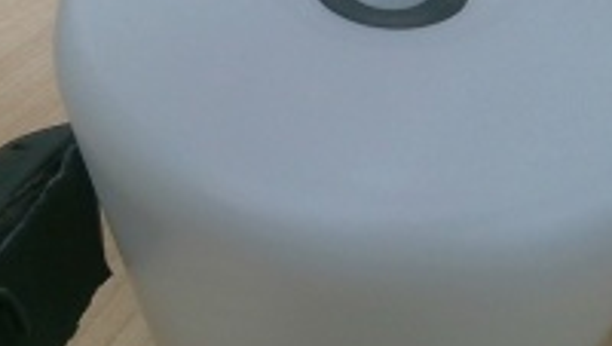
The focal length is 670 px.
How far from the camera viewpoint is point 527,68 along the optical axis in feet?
0.202

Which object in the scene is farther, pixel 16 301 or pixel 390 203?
pixel 16 301

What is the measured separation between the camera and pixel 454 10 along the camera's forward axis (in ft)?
0.223

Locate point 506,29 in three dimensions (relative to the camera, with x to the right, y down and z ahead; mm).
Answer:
(20, -14, 66)

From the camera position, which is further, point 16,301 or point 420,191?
point 16,301

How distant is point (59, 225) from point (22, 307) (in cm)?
1.1

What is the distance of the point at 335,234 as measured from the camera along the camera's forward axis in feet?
0.171

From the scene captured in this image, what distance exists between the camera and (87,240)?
88mm

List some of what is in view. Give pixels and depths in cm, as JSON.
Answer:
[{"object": "cylinder", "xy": [390, 163], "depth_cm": 5.4}]

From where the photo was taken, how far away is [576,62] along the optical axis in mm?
62

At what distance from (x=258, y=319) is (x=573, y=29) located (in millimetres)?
42

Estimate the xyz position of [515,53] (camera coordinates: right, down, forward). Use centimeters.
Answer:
(2.0, -1.2, 6.3)

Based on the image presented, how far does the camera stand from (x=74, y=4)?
0.225 feet

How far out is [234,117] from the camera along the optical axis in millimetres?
58

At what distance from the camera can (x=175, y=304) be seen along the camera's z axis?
0.073 meters

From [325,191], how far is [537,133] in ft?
0.063
